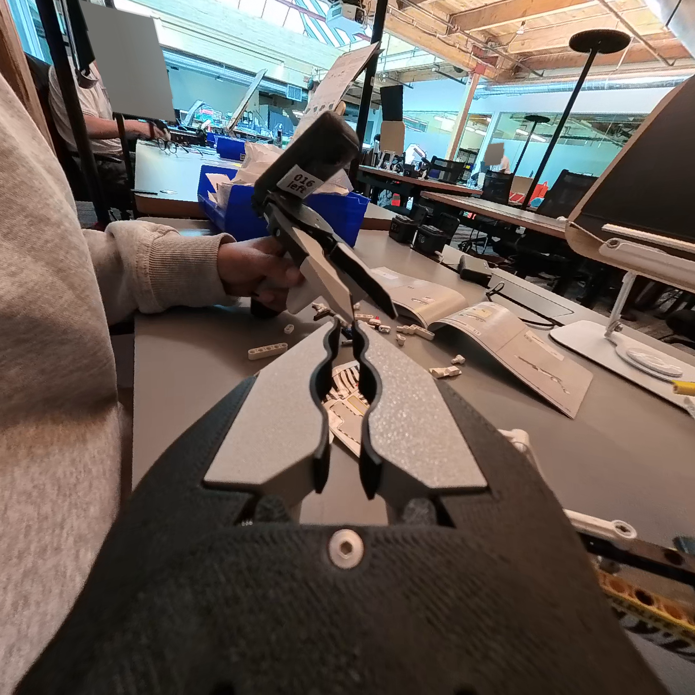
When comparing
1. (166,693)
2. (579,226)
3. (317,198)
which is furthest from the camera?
(317,198)

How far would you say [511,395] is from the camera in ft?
0.99

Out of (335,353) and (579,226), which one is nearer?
(335,353)

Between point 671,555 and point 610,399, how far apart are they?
269 millimetres

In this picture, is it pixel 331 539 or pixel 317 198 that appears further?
pixel 317 198

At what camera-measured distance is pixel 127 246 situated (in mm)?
270

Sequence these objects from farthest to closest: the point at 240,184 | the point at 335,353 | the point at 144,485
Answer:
the point at 240,184, the point at 335,353, the point at 144,485

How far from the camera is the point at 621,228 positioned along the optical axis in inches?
13.73

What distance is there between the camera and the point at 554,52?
15.916 feet

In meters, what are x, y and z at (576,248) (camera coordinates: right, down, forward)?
(0.309, -0.133, 0.393)

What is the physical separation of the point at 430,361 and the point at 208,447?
11.30 inches

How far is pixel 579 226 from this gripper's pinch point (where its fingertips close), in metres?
0.41

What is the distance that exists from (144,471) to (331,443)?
0.381ft

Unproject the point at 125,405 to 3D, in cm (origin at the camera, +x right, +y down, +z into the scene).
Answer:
(-17.0, 4.4, 22.4)

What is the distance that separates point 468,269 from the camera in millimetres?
595

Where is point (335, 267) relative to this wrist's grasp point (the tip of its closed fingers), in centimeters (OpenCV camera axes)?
(-1.3, -6.9, 15.0)

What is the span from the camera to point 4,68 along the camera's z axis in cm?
107.2

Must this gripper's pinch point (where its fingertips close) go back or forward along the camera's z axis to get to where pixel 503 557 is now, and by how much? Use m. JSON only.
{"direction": "back", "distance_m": 0.104}

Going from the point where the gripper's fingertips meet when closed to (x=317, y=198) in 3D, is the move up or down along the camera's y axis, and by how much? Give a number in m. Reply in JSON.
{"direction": "up", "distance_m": 0.259}

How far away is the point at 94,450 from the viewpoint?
0.17 meters

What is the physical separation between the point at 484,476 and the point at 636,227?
448 millimetres

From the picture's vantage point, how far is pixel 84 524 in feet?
0.47

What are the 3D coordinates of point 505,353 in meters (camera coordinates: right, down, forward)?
(0.182, 0.006, 0.336)

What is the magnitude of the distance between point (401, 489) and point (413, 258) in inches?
26.13

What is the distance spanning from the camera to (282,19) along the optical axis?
4.66 meters

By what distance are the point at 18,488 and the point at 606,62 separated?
24.162ft

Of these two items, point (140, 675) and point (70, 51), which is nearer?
point (140, 675)
